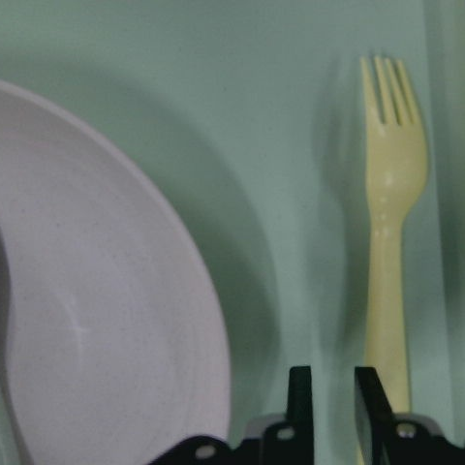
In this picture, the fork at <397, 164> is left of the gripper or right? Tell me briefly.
I'd say right.

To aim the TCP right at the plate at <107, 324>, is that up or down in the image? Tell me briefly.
In the picture, up.

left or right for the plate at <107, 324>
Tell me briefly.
left

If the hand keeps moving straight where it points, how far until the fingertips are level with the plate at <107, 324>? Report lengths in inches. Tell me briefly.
0.5 inches from the fingertips.

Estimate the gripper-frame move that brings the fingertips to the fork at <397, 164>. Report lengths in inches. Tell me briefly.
It's 0.9 inches right, 3.2 inches up and 0.3 inches forward.

